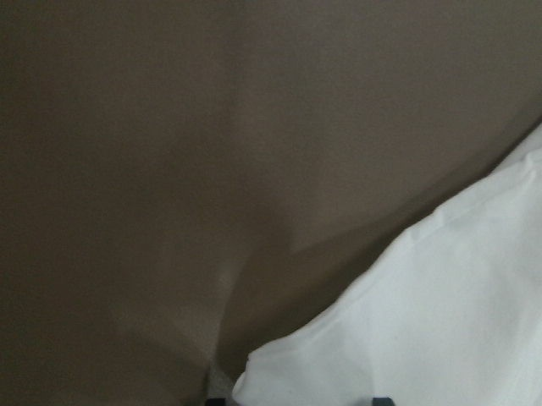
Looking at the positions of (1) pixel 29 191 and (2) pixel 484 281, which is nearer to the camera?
(1) pixel 29 191

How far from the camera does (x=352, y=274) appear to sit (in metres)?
0.168

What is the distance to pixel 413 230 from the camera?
171 mm

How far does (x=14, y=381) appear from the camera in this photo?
12.1 centimetres

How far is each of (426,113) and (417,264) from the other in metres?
0.065

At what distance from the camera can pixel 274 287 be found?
153 mm

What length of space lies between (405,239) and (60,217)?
132 millimetres

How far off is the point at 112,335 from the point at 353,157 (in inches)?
4.26

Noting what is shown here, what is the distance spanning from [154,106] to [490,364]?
6.95 inches

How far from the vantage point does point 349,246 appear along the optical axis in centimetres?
16.3

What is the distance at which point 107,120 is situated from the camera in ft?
0.388

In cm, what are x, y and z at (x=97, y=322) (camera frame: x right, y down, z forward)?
(-5.7, 3.9, 13.0)

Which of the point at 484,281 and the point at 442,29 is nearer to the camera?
the point at 442,29

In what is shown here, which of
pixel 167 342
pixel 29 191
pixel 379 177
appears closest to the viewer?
pixel 29 191

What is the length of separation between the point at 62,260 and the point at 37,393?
4.5 cm

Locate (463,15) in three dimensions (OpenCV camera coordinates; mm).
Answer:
(79, -78, 162)

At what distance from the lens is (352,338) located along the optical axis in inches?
6.12

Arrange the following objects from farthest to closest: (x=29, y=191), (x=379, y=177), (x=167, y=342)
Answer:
(x=379, y=177)
(x=167, y=342)
(x=29, y=191)

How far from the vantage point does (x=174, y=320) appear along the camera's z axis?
139 mm

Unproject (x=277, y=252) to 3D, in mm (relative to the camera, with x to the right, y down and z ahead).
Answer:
(2, 18, 150)

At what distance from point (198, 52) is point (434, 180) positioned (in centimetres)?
11.4

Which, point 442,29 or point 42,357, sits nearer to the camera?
point 42,357

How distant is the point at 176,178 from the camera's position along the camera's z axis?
12.9 centimetres
